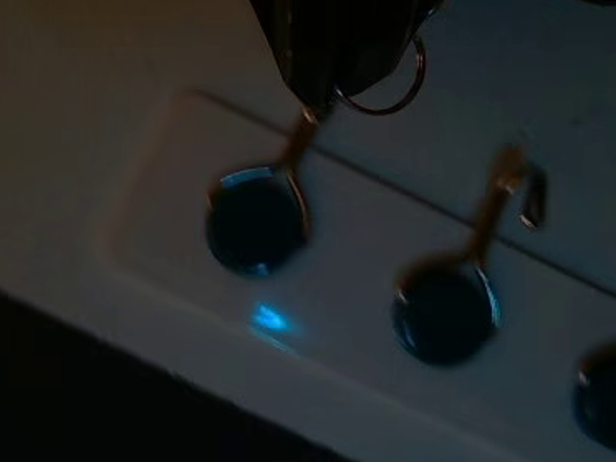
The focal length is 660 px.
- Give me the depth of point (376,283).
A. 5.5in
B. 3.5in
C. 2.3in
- A. 5.5in
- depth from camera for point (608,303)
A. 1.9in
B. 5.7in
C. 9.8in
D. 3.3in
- B. 5.7in
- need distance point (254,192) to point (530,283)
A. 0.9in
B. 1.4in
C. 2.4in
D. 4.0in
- C. 2.4in
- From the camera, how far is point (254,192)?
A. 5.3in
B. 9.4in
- A. 5.3in
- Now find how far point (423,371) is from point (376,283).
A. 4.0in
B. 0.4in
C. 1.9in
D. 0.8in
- D. 0.8in
